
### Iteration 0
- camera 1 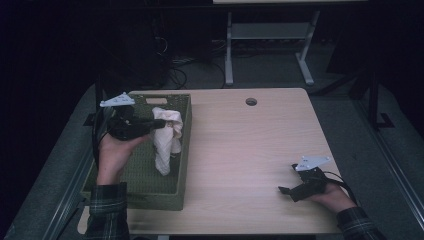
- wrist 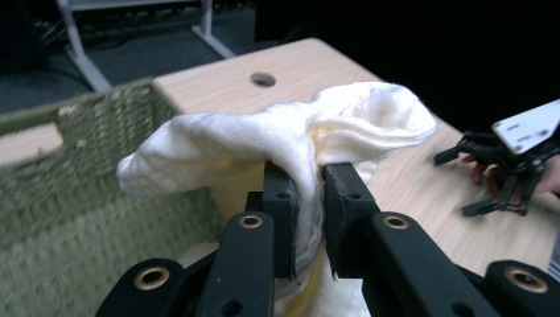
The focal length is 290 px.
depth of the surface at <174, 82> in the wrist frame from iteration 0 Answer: About 48.0 centimeters from the camera.
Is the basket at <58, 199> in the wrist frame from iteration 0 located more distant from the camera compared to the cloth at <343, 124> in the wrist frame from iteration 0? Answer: yep

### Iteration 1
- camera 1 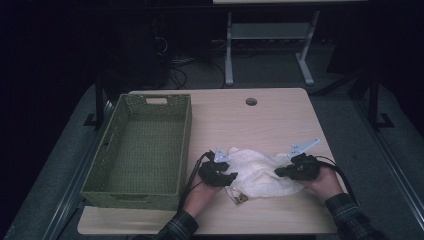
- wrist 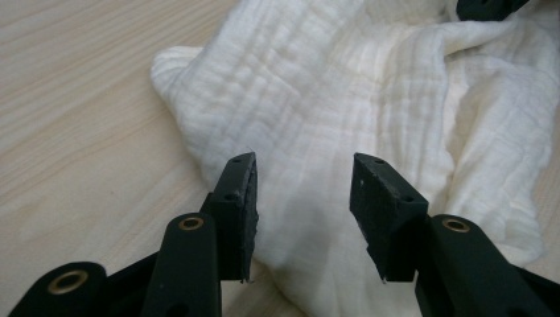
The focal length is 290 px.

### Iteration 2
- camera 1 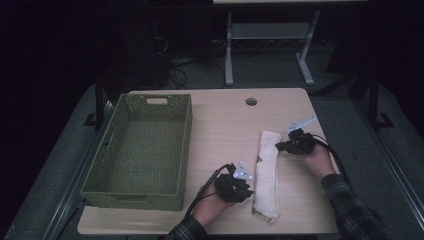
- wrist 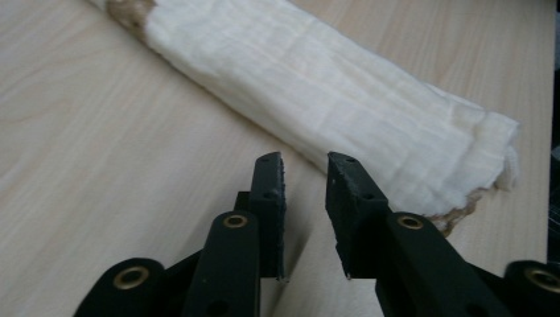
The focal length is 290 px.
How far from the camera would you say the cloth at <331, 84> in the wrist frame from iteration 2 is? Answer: I'd say 14.8 centimeters.
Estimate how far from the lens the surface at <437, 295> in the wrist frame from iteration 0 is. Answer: Its depth is about 4.8 centimeters.
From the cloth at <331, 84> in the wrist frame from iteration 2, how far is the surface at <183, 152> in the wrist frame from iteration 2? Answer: Roughly 8.1 centimeters in a straight line.
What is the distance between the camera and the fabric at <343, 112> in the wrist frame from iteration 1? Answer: Roughly 14.4 centimeters from the viewpoint.
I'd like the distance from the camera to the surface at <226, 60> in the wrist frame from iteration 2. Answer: Maybe 14.6 centimeters.
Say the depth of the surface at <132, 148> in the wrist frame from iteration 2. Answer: Roughly 13.2 centimeters.
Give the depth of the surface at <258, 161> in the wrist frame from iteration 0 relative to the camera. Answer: It's 9.9 centimeters away.
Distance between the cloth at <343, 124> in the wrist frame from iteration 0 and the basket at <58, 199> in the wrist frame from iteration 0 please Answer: Estimated: 33.4 centimeters.
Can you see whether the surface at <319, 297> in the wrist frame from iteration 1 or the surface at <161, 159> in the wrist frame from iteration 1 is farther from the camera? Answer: It's the surface at <161, 159> in the wrist frame from iteration 1.
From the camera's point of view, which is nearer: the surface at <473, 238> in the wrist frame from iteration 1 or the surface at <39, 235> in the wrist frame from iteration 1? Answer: Closer: the surface at <473, 238> in the wrist frame from iteration 1
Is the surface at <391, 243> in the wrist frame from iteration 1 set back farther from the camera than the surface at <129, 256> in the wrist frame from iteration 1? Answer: nope
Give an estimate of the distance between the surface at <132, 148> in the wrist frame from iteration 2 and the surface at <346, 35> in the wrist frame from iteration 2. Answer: 13.5 centimeters or so.
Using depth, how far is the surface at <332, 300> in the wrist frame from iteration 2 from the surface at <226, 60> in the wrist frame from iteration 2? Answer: Around 12.2 centimeters, point to point.
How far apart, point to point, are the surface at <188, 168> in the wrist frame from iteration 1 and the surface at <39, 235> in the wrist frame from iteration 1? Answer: ~6.2 centimeters
